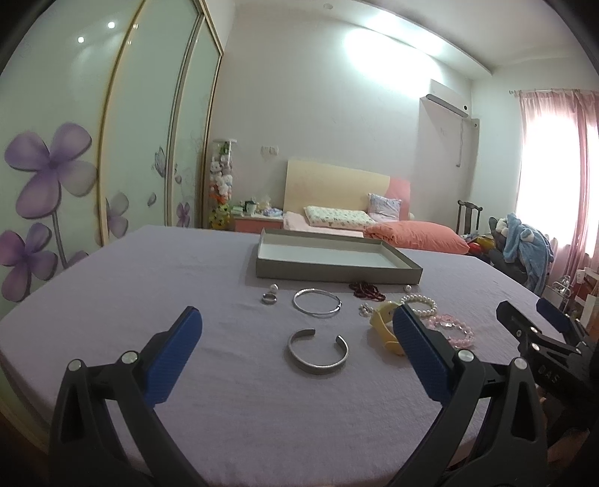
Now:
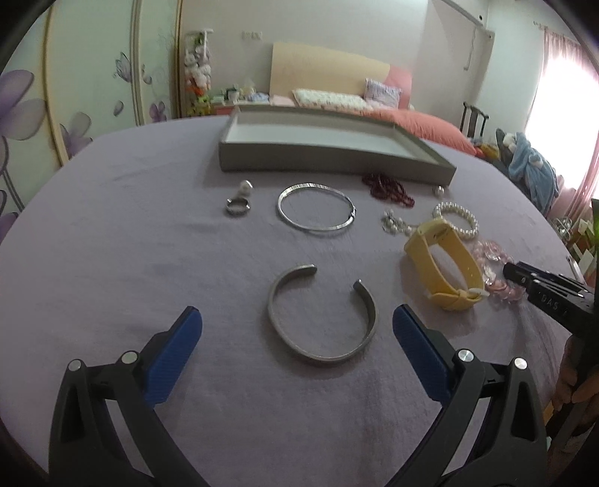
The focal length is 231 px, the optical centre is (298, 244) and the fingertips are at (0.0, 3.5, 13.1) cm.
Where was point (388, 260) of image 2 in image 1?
[360, 329]
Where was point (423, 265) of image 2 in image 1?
[381, 330]
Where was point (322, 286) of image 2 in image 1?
[318, 340]
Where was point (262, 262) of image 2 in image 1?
[284, 327]
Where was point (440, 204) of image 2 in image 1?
[405, 297]
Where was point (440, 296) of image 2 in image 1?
[391, 344]
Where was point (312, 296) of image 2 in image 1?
[312, 343]
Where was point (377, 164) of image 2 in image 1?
[362, 274]
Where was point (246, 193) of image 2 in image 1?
[274, 292]
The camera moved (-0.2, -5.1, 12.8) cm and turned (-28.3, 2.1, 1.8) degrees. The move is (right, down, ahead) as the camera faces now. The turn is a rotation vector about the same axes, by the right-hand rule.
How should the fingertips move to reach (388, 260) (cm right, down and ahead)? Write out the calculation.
In image 1: (360, 329)
Lens distortion: too large to triangulate
Depth ~ 17.6 cm
Right of the camera ~ 7.2 cm
Down from the camera ~ 1.3 cm
Offset = (right, down, depth) - fingertips = (7.2, 1.3, 17.6) - (0.0, 3.5, 13.1) = (7.2, -2.2, 4.5) cm
Between the fingers? no
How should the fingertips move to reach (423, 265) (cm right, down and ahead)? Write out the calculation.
In image 1: (381, 330)
Lens distortion: too large to triangulate
Depth ~ 15.5 cm
Right of the camera ~ 9.4 cm
Down from the camera ~ 1.5 cm
Offset = (right, down, depth) - fingertips = (9.4, 1.5, 15.5) - (0.0, 3.5, 13.1) = (9.4, -2.0, 2.4) cm
Between the fingers? no
